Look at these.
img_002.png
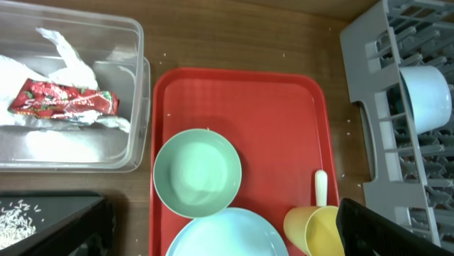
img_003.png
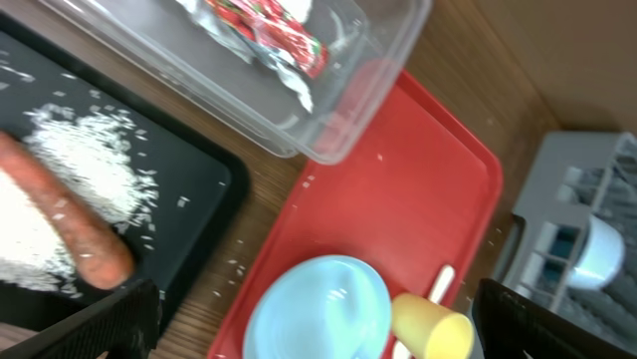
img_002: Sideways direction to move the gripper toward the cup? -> right
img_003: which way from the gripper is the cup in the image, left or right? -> right
